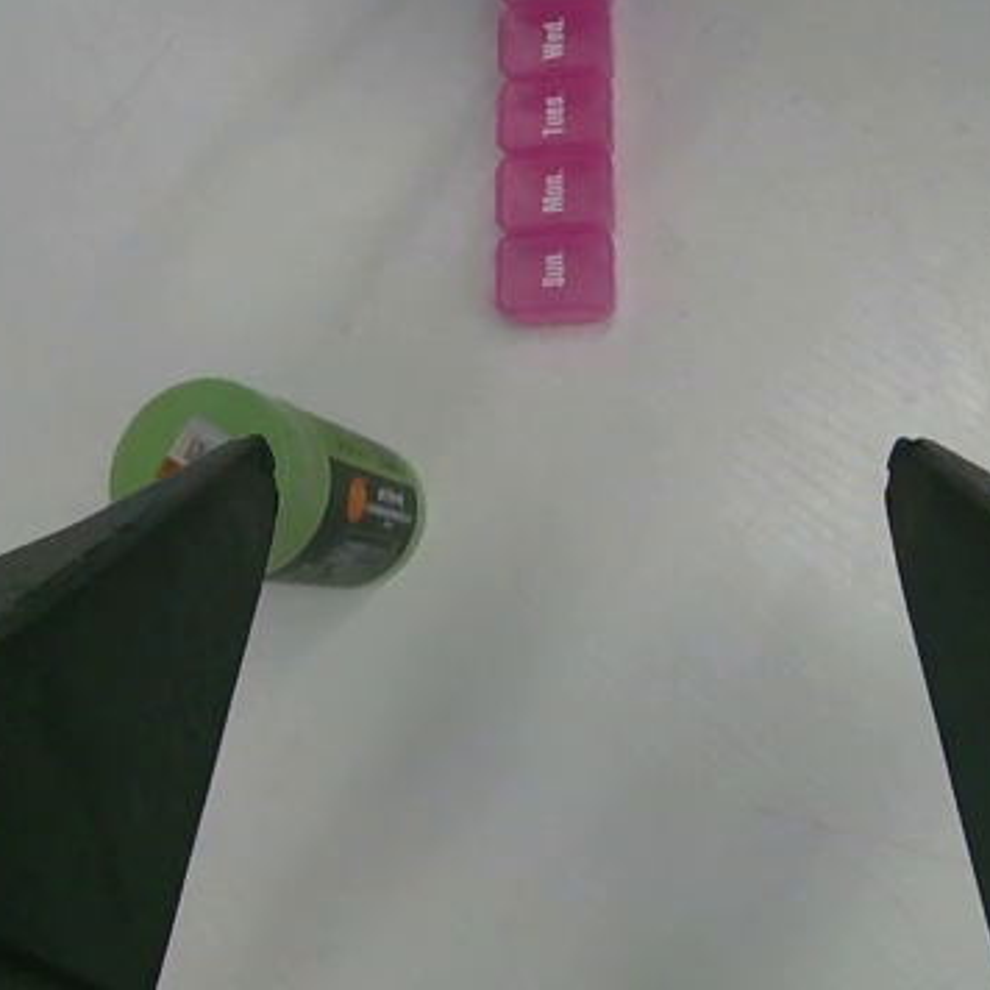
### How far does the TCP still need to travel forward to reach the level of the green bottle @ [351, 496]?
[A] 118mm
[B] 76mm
B

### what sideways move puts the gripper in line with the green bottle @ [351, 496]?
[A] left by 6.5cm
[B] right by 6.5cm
A

